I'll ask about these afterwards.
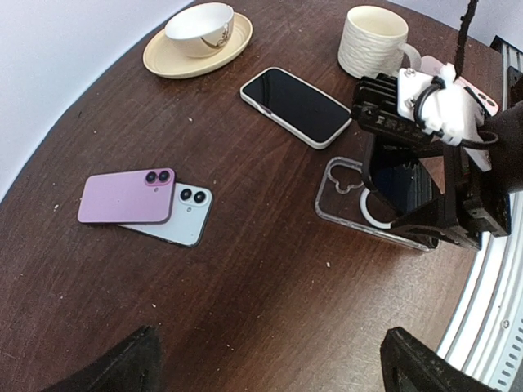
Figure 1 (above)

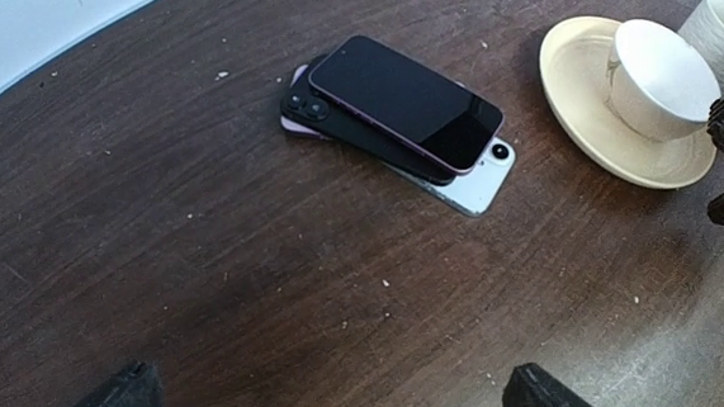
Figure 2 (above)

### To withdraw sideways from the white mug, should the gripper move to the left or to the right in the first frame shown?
left

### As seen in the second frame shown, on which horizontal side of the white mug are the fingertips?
left

